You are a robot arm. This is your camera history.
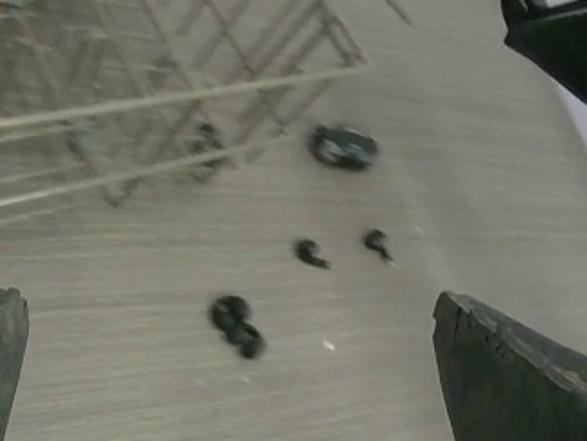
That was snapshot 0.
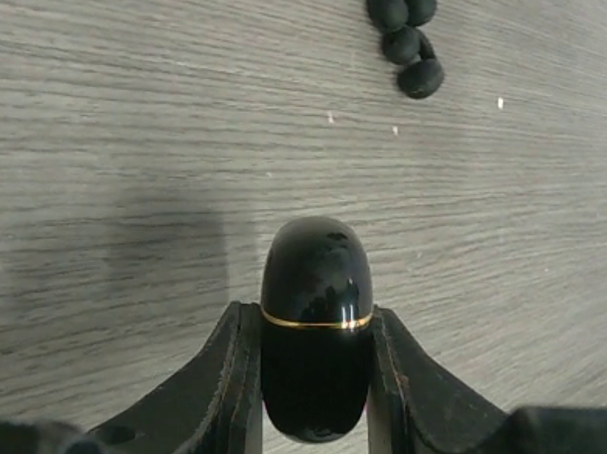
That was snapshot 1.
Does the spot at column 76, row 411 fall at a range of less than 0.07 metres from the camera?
no
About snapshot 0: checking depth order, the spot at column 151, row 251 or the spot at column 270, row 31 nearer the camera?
spot at column 151, row 251
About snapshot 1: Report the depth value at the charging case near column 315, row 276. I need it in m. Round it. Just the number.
0.11
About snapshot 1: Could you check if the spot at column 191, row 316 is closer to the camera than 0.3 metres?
yes
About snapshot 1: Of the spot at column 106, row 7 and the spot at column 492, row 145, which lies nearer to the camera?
spot at column 106, row 7
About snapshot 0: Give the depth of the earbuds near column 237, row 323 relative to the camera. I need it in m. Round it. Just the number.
0.47
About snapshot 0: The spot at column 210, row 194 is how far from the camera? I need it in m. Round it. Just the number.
0.51
